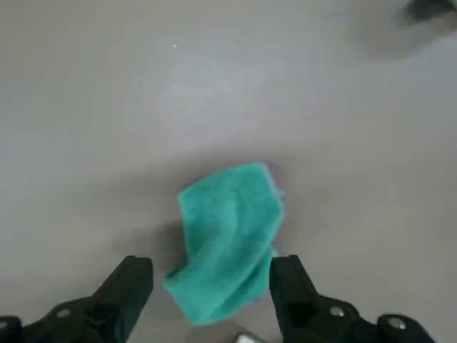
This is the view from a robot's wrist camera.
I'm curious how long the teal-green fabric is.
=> 5.7 inches.
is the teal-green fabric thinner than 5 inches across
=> Yep.
